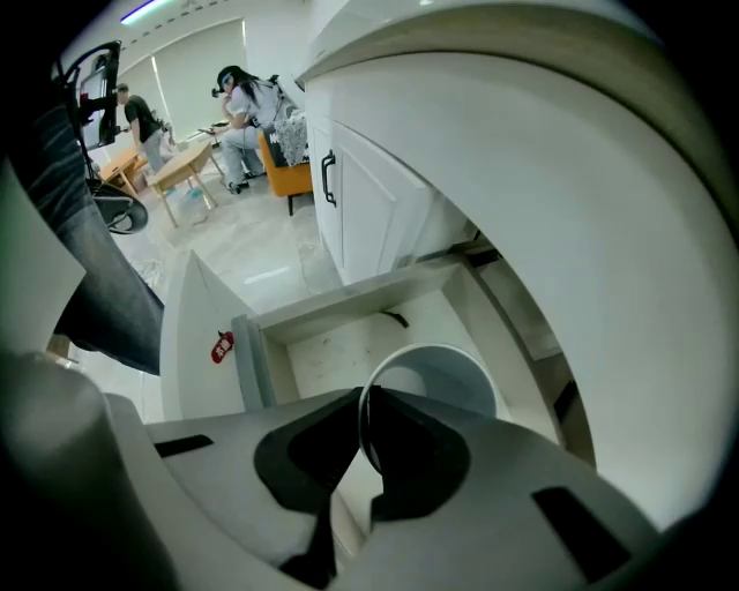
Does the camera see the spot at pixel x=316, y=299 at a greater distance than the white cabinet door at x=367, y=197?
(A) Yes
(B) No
(B)

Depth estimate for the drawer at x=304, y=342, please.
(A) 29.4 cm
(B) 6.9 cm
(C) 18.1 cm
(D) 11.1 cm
(C)

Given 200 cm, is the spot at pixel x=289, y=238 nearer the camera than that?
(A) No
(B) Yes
(B)

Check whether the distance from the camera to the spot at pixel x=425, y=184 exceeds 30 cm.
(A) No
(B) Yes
(A)

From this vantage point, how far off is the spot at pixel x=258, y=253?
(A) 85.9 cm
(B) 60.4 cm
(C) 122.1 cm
(A)

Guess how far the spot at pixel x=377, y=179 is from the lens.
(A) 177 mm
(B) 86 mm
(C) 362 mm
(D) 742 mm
(A)

